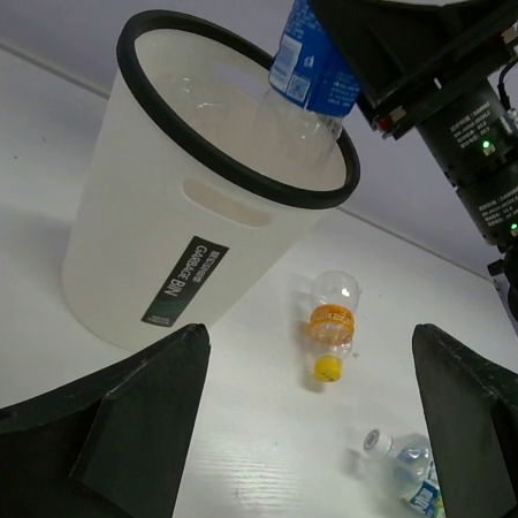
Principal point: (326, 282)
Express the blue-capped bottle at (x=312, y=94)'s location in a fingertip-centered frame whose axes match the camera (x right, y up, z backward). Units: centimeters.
(-0.4, 14.5, -15.8)

